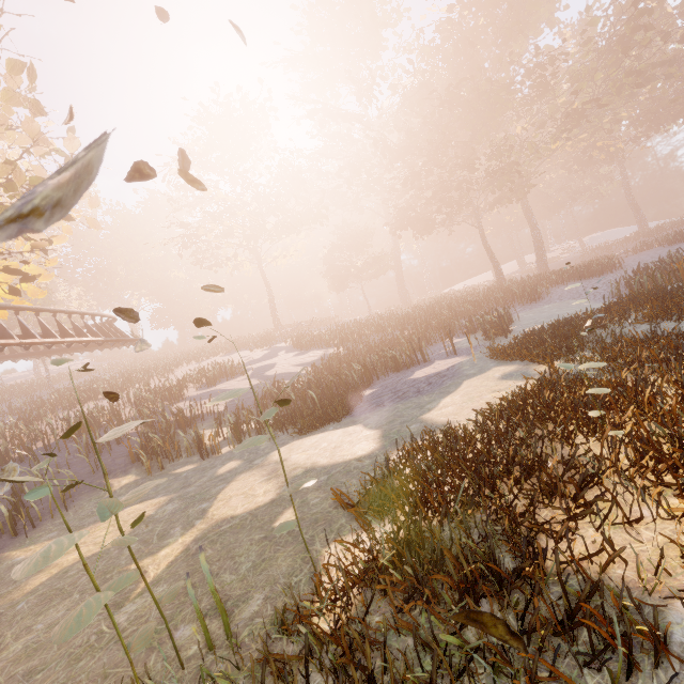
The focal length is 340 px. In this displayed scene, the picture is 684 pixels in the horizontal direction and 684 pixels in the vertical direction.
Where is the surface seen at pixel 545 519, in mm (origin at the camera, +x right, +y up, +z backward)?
(2067, -1807, -3473)

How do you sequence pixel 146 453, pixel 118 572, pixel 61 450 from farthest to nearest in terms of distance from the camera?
pixel 61 450, pixel 146 453, pixel 118 572

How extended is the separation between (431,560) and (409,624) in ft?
2.59

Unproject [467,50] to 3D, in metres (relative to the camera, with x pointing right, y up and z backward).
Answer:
(13.94, 32.33, -37.97)

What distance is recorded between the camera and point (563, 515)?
3.55 meters

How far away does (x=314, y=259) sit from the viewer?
6731 centimetres

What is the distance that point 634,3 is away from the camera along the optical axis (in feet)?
97.5

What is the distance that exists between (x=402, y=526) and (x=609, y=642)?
1841 millimetres

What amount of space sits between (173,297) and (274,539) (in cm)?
7406

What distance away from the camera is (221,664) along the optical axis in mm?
3232

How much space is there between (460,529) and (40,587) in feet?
25.5

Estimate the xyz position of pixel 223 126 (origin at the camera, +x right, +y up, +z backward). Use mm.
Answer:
(-12237, 22315, -35438)

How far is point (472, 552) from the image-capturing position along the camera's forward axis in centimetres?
309

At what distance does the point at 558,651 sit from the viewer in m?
2.22

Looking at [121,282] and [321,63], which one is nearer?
[321,63]

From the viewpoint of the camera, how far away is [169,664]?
3449 mm

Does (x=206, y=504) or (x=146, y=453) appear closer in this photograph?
(x=206, y=504)

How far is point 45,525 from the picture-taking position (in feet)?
31.9

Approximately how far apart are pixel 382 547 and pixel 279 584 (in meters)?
1.30

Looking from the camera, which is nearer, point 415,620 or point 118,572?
point 415,620

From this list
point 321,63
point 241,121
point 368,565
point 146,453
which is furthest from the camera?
point 321,63

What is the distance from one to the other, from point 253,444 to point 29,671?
392cm

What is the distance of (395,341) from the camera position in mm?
23156
